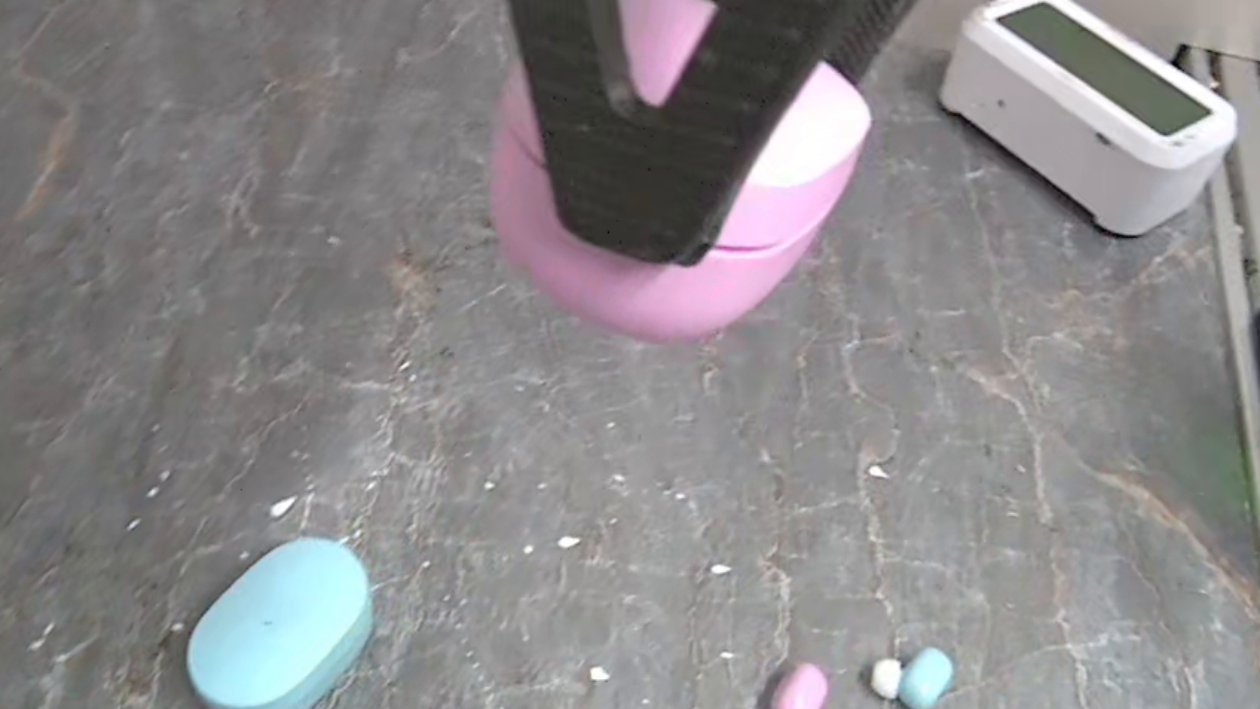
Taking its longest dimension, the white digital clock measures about 14 cm.
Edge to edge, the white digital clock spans 8 cm.
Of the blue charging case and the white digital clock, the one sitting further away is the white digital clock.
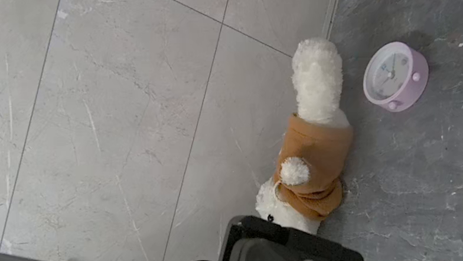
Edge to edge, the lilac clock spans 9 cm.
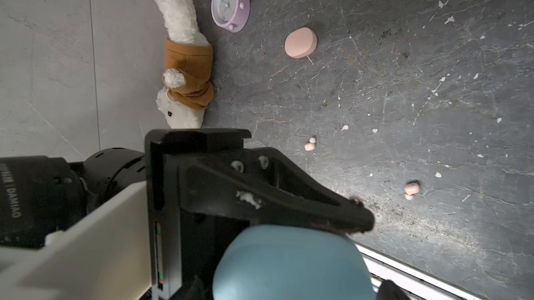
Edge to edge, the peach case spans 6 cm.
